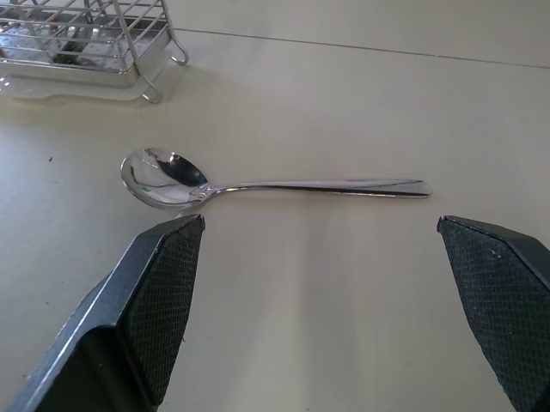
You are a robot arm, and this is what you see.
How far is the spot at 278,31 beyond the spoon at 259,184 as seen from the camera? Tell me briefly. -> It's 121 mm farther away.
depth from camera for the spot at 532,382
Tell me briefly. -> The spot at 532,382 sits about 64 mm away.
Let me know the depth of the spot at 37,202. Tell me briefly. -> 194 mm, roughly.
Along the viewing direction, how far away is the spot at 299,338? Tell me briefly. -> About 141 mm from the camera.
